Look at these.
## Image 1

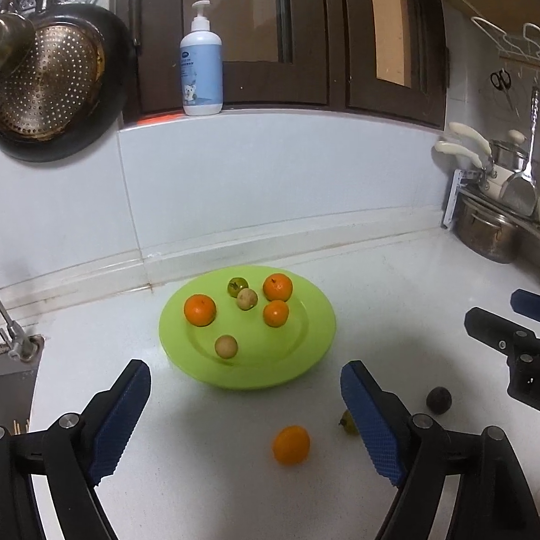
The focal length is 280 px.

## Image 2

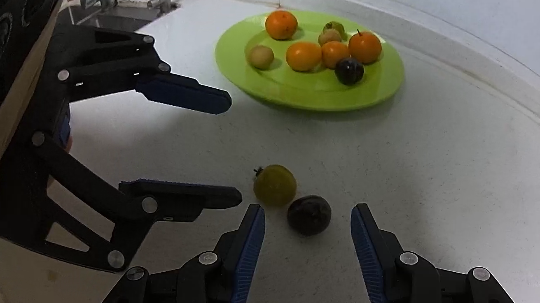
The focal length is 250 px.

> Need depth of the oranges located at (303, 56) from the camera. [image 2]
24.8 centimeters
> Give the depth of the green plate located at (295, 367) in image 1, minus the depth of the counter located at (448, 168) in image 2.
7.5 centimeters
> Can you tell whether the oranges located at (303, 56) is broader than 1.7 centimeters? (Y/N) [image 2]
Y
